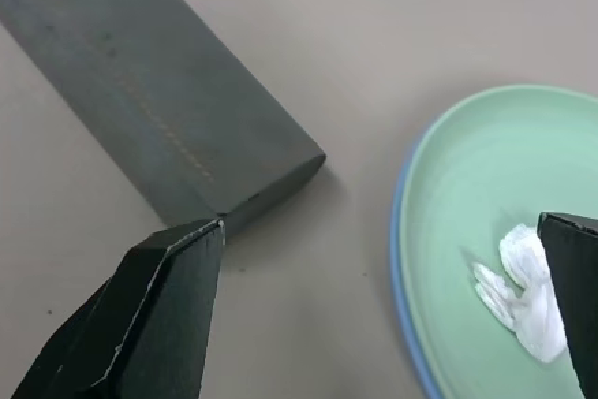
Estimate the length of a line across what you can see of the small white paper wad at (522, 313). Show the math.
Physical size ~ 4.7 cm
Opposite edges: (501, 239), (534, 356)
Size in pixels = sqrt((534 - 501)**2 + (356 - 239)**2) = 122 px
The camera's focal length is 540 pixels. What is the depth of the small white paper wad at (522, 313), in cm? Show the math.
Distance = focal length * physical size / size in pixels = 540 * 4.7 / 122 = 20.8 cm
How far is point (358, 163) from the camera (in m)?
0.22
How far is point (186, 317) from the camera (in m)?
0.08
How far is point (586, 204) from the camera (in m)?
0.26
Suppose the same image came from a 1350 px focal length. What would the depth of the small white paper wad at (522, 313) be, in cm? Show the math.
Distance = focal length * physical size / size in pixels = 1350 * 4.7 / 122 = 52.0 cm
